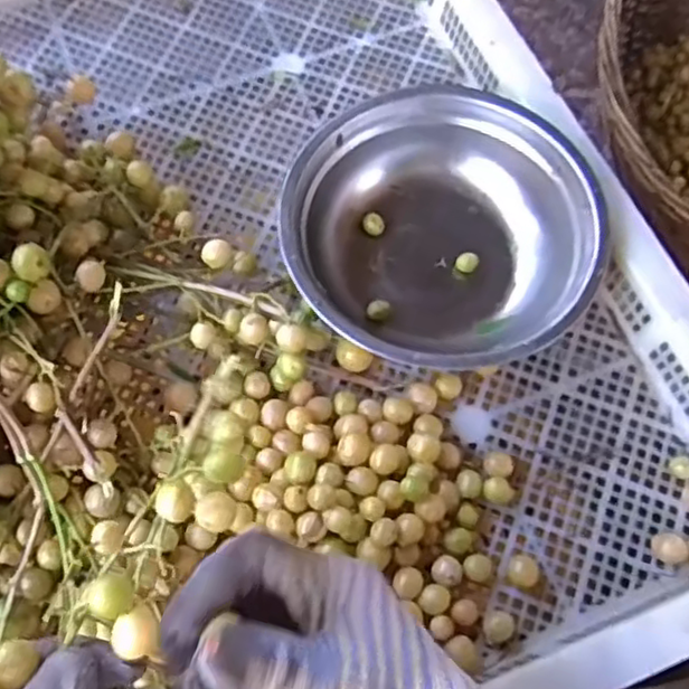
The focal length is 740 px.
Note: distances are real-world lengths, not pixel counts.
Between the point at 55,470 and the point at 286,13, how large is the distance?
1.243 feet

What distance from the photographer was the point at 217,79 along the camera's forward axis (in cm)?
53.3

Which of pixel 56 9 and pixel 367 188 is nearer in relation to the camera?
pixel 367 188

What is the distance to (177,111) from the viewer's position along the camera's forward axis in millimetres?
519

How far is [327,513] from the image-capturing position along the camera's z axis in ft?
1.237

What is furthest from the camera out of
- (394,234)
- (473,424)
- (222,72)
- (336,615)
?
(222,72)

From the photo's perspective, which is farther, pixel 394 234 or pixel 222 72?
pixel 222 72

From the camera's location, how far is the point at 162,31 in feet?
1.788

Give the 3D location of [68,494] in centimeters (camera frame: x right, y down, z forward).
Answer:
(-14.1, 7.7, 37.1)

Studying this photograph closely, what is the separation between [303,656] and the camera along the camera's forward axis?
25.8 centimetres

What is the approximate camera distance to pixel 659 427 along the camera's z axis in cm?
44.0

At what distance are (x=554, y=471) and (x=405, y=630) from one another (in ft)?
0.568

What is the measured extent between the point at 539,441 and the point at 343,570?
0.180 meters

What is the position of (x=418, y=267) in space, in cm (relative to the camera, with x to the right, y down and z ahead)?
(4.7, -4.8, 47.6)

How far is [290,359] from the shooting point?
40.6cm

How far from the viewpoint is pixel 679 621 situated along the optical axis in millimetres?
357

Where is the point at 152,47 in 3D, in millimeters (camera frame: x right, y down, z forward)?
(-139, -214, 540)

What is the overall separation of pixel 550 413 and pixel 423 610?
0.456 ft

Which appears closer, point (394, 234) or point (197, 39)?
point (394, 234)

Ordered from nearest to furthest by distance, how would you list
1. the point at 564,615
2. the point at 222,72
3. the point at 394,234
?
the point at 564,615 → the point at 394,234 → the point at 222,72

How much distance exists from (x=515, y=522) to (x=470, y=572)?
4.1 centimetres

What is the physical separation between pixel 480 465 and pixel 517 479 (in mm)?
26

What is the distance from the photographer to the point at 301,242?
1.433 ft
